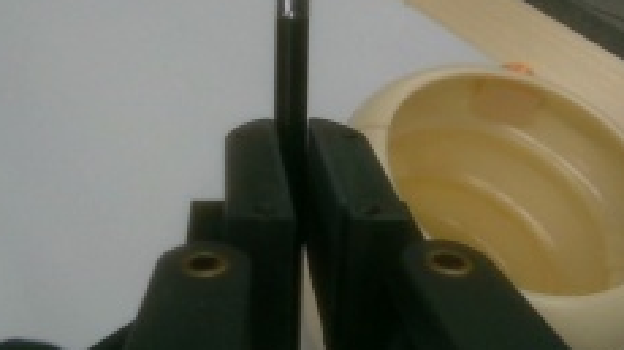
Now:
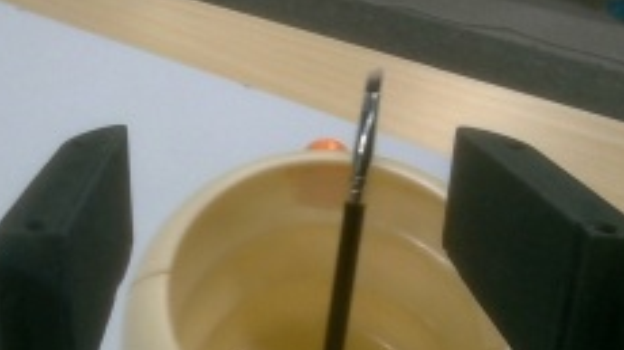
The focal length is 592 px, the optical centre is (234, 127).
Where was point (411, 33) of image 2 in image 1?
[530, 1]
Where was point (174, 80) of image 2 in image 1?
out of view
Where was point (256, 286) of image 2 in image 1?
[410, 168]
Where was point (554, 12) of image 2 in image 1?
out of view
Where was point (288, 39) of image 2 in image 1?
out of view
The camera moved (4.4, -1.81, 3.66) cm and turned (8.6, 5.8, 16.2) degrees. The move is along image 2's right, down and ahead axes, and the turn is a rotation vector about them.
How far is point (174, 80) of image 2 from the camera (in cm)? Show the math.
In image 1: out of view, so can't triangulate
Depth ≈ 36.6 cm
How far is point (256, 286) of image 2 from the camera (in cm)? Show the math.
In image 1: (410, 168)
Lens distortion: small
Corrected for the turn = (410, 168) rotated by (-8.6, -5.8, -16.2) degrees = (366, 213)
Parallax in x = 366 - 256 = 110 px
Pixels from centre = 366 - 234 = 132 px
Depth = (focal length × move right - pixels from centre × move ahead) / parallax = (592 × 4.4 - 132 × 3.66) / 110 = (2604.8 - 483.12) / 110 = 2121.68 / 110 = 19.3 cm
